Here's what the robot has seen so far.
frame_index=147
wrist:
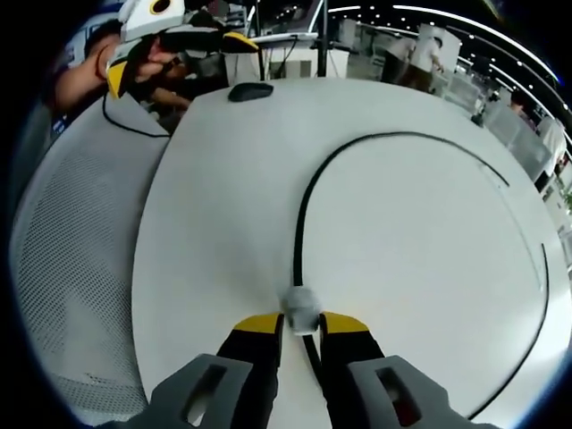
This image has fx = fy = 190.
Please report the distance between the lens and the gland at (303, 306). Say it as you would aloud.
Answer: eleven centimetres
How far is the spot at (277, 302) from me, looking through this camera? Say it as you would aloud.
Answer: thirteen centimetres
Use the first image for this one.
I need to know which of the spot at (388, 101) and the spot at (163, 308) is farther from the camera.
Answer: the spot at (388, 101)
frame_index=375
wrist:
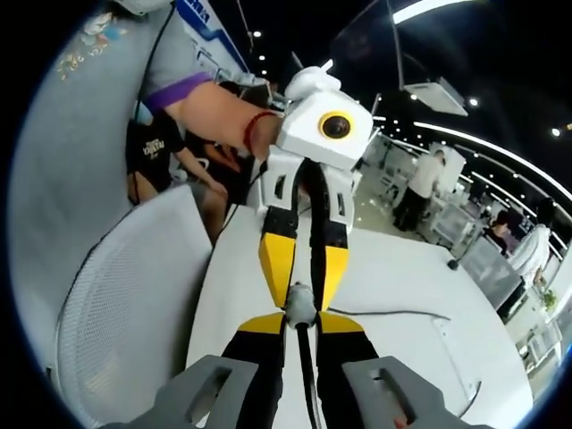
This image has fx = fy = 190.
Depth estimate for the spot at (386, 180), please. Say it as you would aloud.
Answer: four hundred forty-one centimetres
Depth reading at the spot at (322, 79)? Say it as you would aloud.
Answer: thirteen centimetres
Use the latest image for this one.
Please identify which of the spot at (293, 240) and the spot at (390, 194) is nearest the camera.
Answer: the spot at (293, 240)
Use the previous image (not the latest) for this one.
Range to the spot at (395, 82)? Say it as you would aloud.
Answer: two hundred forty-two centimetres
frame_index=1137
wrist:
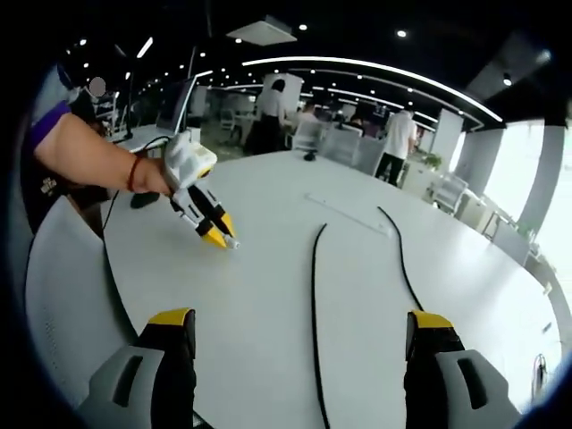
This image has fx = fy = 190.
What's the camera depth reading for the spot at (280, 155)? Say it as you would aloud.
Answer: one hundred two centimetres
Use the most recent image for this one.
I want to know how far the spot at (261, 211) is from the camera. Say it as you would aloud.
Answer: forty-nine centimetres
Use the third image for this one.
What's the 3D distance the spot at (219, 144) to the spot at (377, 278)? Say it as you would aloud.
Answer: four hundred sixty-eight centimetres
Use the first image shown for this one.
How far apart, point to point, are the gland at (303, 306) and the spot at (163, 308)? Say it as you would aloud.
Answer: twelve centimetres
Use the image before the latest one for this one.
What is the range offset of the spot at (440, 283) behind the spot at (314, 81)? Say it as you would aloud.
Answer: forty-two centimetres
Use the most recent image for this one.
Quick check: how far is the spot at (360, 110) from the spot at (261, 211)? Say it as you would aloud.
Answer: three hundred twenty-seven centimetres
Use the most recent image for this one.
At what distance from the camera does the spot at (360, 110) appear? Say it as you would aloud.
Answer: two hundred seventy-nine centimetres
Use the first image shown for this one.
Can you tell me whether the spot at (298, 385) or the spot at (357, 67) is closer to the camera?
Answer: the spot at (298, 385)
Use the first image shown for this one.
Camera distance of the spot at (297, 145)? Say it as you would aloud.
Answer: twenty-three centimetres
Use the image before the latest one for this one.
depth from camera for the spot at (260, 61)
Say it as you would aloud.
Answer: three hundred ten centimetres
